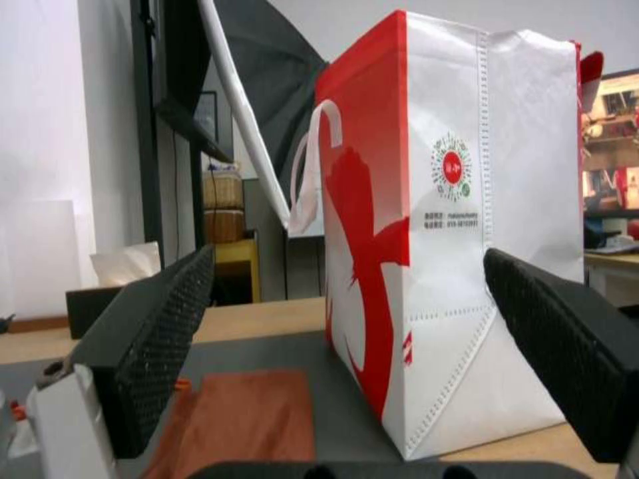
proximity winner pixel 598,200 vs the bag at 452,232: the bag at 452,232
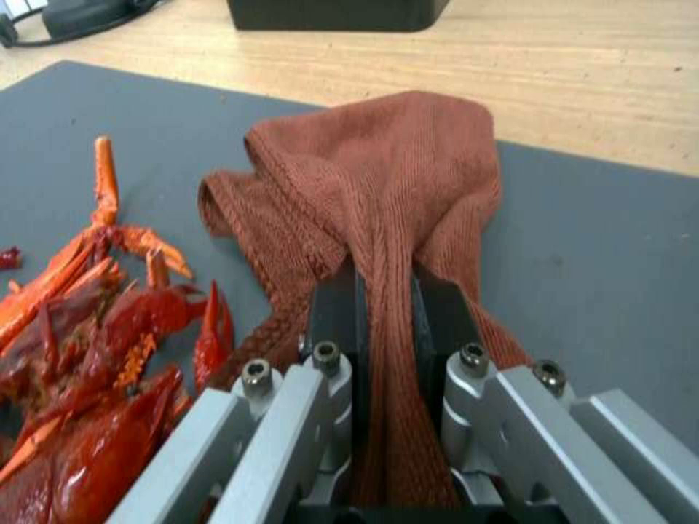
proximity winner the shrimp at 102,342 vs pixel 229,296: the shrimp at 102,342
